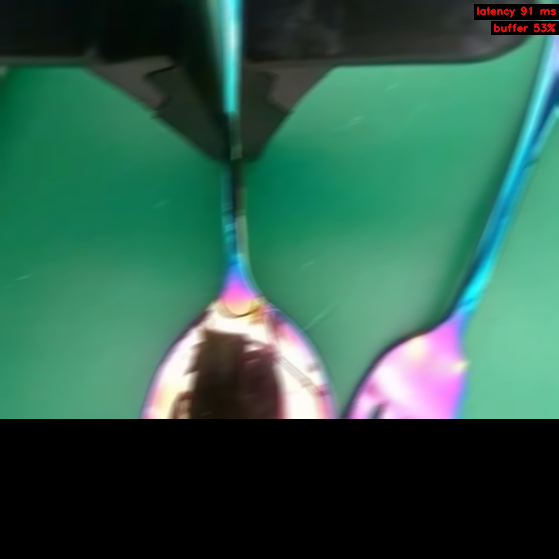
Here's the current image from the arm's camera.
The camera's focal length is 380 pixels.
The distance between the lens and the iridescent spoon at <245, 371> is 10 cm.
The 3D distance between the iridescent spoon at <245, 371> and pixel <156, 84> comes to 7 cm.
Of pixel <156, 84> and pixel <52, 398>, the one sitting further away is pixel <52, 398>.
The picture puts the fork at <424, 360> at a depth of 10 cm.
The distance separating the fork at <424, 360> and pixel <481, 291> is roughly 3 cm.
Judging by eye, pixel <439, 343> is 10 cm from the camera.
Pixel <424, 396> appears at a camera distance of 10 cm.
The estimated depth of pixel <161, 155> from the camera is 12 cm.
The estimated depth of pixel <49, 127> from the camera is 12 cm.
